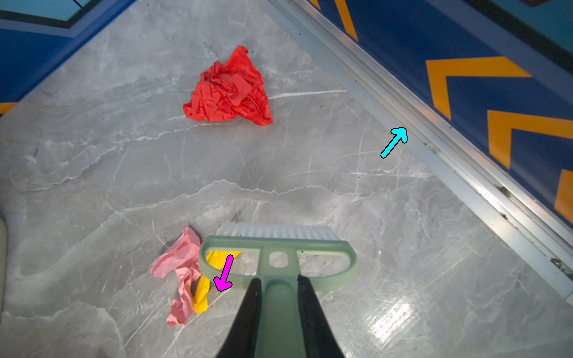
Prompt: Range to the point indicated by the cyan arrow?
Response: Around 9.1 inches

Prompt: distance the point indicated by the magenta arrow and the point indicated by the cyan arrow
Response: Around 10.4 inches

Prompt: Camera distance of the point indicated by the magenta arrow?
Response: Around 8.6 inches

